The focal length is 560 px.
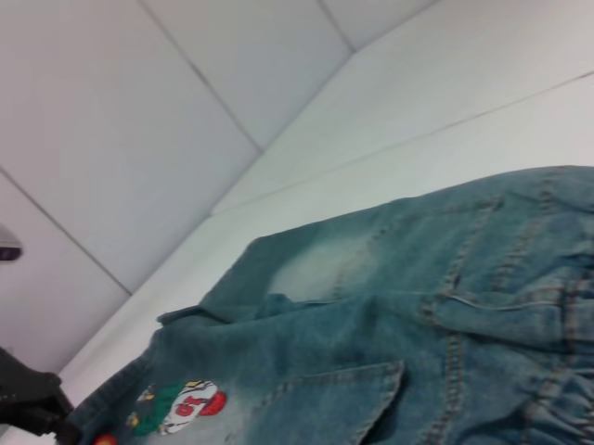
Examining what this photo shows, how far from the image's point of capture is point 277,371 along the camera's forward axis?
0.433m

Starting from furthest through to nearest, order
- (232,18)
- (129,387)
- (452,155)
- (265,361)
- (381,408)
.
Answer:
(232,18)
(129,387)
(452,155)
(265,361)
(381,408)

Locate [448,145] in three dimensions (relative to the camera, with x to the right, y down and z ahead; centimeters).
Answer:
(14.8, -8.0, 57.0)

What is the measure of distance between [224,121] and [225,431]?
764mm

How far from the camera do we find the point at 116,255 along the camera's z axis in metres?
0.948

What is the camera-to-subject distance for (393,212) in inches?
20.04

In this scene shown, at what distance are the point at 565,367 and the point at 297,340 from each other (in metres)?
0.200

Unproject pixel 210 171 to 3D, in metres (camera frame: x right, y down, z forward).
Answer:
(-0.175, -0.101, 1.066)

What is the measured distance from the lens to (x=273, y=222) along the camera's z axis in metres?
0.753

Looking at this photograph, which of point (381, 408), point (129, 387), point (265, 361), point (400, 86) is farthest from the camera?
point (400, 86)

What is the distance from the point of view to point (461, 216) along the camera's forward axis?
421 millimetres

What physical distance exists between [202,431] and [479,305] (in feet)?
0.837

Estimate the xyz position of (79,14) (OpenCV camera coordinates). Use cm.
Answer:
(-36.6, -34.6, 93.3)

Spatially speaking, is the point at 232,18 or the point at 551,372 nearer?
the point at 551,372

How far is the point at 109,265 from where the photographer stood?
940mm

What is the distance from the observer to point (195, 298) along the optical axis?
0.721 meters

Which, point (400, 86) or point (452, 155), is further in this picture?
point (400, 86)

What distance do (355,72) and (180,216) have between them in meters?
0.472

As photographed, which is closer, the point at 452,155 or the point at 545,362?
the point at 545,362

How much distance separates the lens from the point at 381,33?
125.1 cm

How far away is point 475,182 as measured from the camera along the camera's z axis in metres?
0.445

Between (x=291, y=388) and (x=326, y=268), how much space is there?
15.0 centimetres

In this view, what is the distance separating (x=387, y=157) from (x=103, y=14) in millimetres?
597
